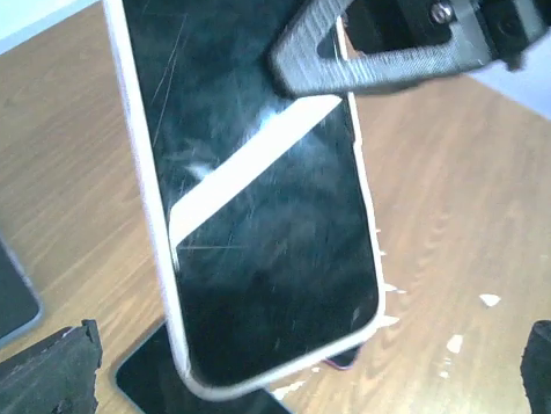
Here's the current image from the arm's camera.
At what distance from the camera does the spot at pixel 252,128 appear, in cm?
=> ~13.8 centimeters.
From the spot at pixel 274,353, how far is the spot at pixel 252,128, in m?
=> ~0.069 meters.
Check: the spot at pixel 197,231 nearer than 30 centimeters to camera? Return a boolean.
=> True
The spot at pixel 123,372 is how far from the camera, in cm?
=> ~35.1 centimeters.
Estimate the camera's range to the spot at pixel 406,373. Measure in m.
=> ~0.395 meters.
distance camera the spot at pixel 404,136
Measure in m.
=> ~0.552 meters.
